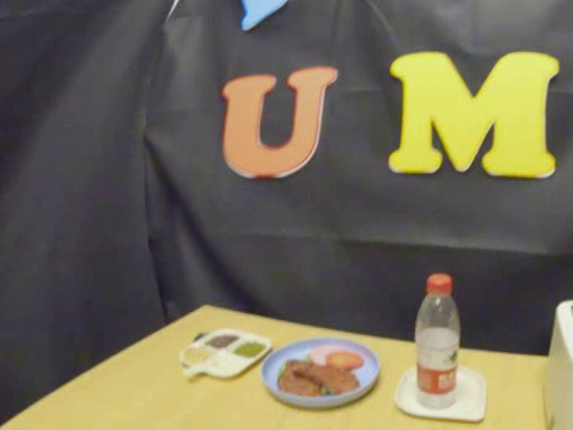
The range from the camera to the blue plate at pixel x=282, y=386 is 56.4 centimetres.
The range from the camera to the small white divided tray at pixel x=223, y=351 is 70.9 centimetres.
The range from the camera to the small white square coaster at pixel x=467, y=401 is 47.2 centimetres.
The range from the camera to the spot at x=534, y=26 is 63.1 centimetres.
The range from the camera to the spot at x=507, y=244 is 68.2 centimetres.
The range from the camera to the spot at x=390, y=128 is 80.6 centimetres.
